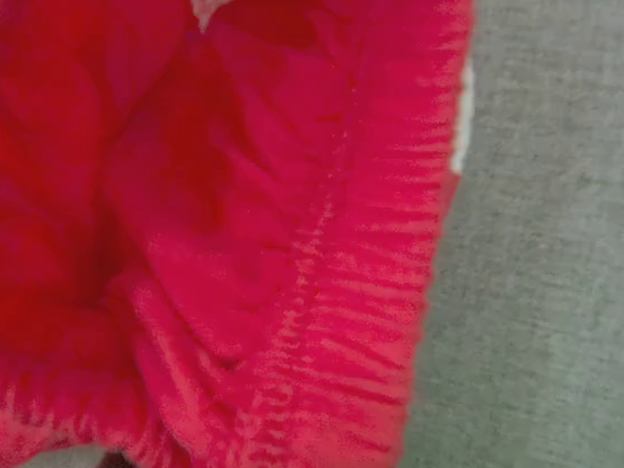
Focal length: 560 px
Q1. How far is the point at (263,139) from me, looking through this camera? Roughly is fine.
A1. 0.10 meters

Q2. please estimate depth for the point at (336,33)
Roughly is fine.
A2. 0.10 meters

Q3. Let me know the depth of the point at (552,214). Roughly is fine.
A3. 0.11 meters

Q4. Please compute the straight-line distance between the point at (213,160) and the point at (179,53). Roughly is fine.
A4. 0.02 meters

Q5. Give the depth of the point at (179,53) relative to the camera. Roughly is fine.
A5. 0.11 meters

Q6. Range to the point at (213,160)? Roughly is fine.
A6. 0.10 meters

Q7. Distance from the point at (563,176) to the point at (336,33)? Roughly is fine.
A7. 0.05 meters

